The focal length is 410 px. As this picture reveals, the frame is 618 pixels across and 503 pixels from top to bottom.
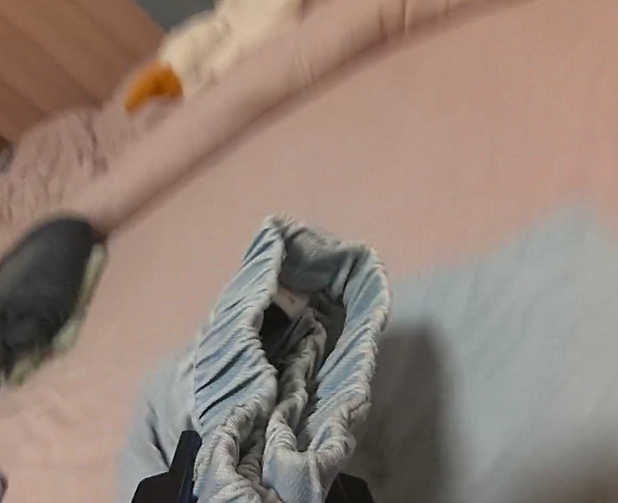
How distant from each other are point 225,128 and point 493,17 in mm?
405

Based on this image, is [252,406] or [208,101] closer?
[252,406]

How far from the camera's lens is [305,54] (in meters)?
0.523

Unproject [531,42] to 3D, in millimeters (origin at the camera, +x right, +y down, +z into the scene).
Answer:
(196, -190, 293)

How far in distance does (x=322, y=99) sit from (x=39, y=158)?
0.866 meters

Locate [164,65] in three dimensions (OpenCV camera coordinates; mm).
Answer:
(-257, -367, 707)

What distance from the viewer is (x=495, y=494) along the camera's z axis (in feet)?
0.374

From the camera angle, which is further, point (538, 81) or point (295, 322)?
point (538, 81)

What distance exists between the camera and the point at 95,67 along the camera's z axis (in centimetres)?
104.4

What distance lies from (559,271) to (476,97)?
172 millimetres

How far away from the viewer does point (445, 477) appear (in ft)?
0.425

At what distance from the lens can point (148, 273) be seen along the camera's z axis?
1.426 ft

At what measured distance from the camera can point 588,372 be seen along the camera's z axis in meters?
0.124

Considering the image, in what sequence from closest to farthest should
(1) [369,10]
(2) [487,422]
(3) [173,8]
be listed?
(2) [487,422] → (1) [369,10] → (3) [173,8]

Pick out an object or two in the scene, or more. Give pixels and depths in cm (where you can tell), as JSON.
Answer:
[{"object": "gathered elastic waistband", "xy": [293, 360]}, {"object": "pants", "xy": [235, 376], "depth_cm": 9.8}]

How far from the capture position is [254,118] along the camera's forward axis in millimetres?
584

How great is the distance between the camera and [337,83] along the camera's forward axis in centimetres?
48.6

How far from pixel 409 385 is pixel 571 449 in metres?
0.076
